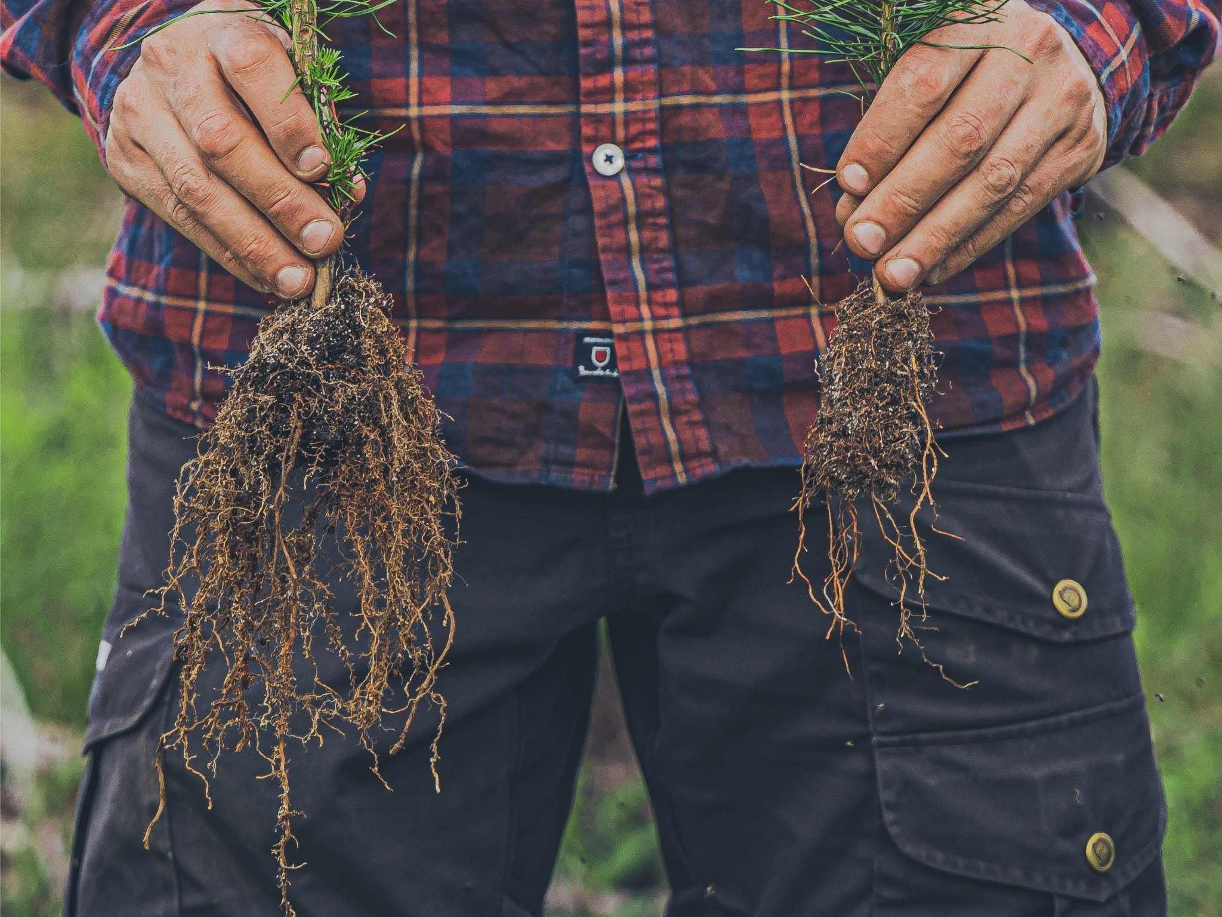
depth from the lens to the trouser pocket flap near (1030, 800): 75.0 centimetres
